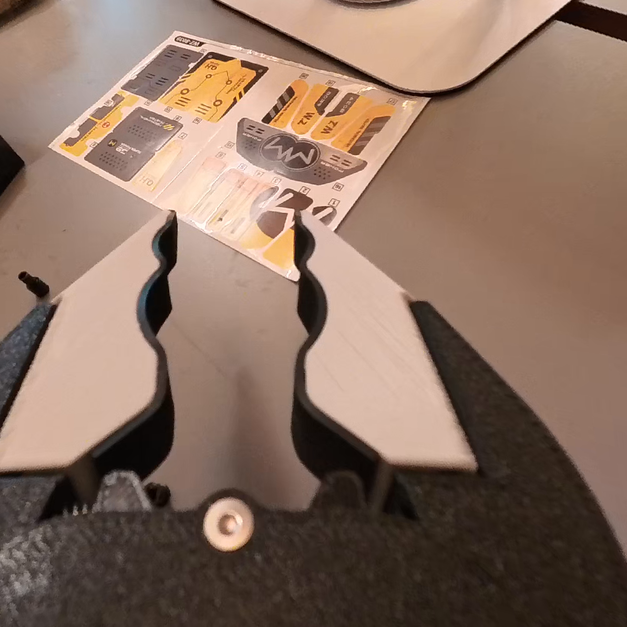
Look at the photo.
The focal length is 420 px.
Seen from the camera, which is farther off, the spot at (x=621, y=559) or the spot at (x=361, y=191)?
A: the spot at (x=361, y=191)
B: the spot at (x=621, y=559)
A
what depth is the spot at (x=125, y=51) at
A: 40.3 centimetres
B: 26.8 centimetres
B
Where along the depth axis is the spot at (x=335, y=462), counting from the camera?
A: 7.8 centimetres
B: 4.3 centimetres
A
Range to the spot at (x=615, y=271)?
A: 9.9 centimetres
B: 18.2 centimetres
B
Guess how far the spot at (x=534, y=278) is from the lens.
A: 9.0 centimetres
B: 36.9 centimetres
C: 18.3 centimetres
C
